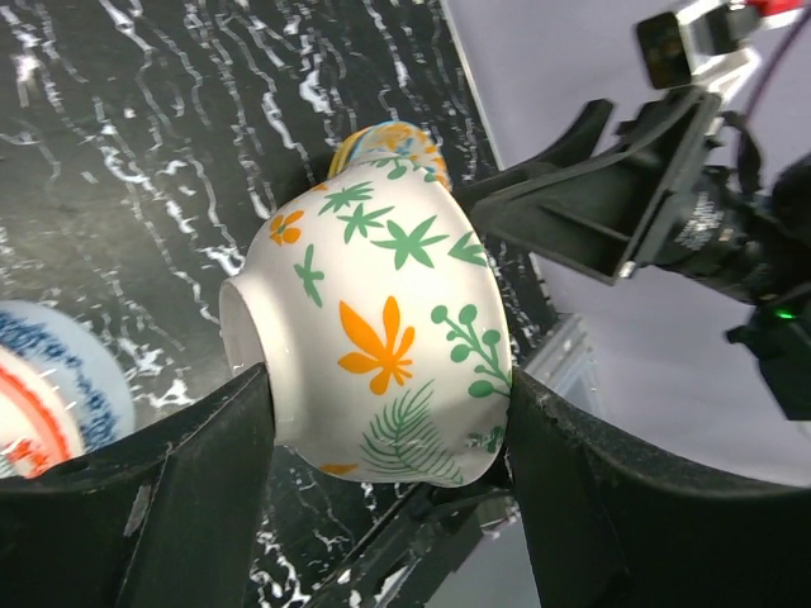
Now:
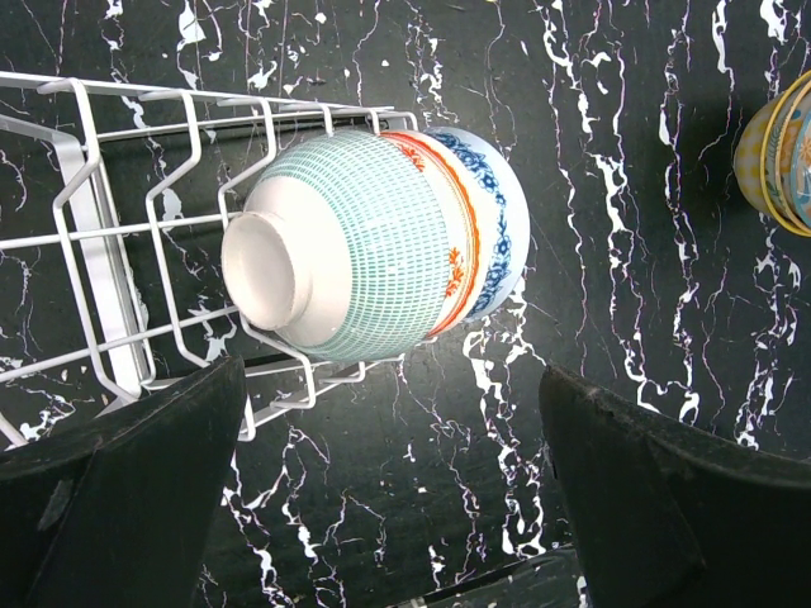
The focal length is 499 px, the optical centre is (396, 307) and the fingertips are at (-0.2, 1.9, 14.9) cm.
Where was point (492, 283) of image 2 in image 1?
[101, 435]
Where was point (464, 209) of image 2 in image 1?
[19, 399]
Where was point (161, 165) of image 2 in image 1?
out of view
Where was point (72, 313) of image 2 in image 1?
out of view
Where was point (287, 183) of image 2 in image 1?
out of view
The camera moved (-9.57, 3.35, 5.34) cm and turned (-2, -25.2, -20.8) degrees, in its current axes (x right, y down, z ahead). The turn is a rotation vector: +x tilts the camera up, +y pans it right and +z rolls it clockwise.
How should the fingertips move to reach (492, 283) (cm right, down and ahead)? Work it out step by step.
Match in image 1: (101, 435)
Lens distortion: small
With the camera's turn undone = (101, 435) rotated by (2, 25.2, 20.8) degrees = (328, 340)
Disparity in x = 328 - 492 = -164 px
Pixels from centre = 328 - 396 = -68 px
Depth = (focal length · move right - pixels from centre · move ahead) / disparity = (499 · (-9.57) - (-68) · 5.34) / (-164) = (-4775.43 - (-363.12)) / (-164) = -4412.31 / (-164) = 26.9 cm
Right of the camera = (x - centre x) · depth / focal length = (492 - 396) · 26.9 / 499 = 5.2 cm
Down from the camera = (y - centre y) · depth / focal length = (283 - 307) · 26.9 / 499 = -1.3 cm
From the fingertips = (right, down, depth) - fingertips = (5.2, -1.3, 26.9) - (-0.2, 1.9, 14.9) = (5.4, -3.2, 12.0) cm
Would closing now pinch that exact spot? no
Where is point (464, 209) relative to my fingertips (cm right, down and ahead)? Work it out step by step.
Match in image 1: (19, 399)
Lens distortion: small
With the camera's turn undone = (19, 399) rotated by (2, 25.2, 20.8) degrees = (285, 288)
Disparity in x = 285 - 464 = -179 px
Pixels from centre = 285 - 396 = -111 px
Depth = (focal length · move right - pixels from centre · move ahead) / disparity = (499 · (-9.57) - (-111) · 5.34) / (-179) = (-4775.43 - (-592.74)) / (-179) = -4182.69 / (-179) = 23.4 cm
Right of the camera = (x - centre x) · depth / focal length = (464 - 396) · 23.4 / 499 = 3.2 cm
Down from the camera = (y - centre y) · depth / focal length = (209 - 307) · 23.4 / 499 = -4.6 cm
From the fingertips = (right, down, depth) - fingertips = (3.2, -4.6, 23.4) - (-0.2, 1.9, 14.9) = (3.4, -6.5, 8.5) cm
Would closing now pinch that exact spot? no
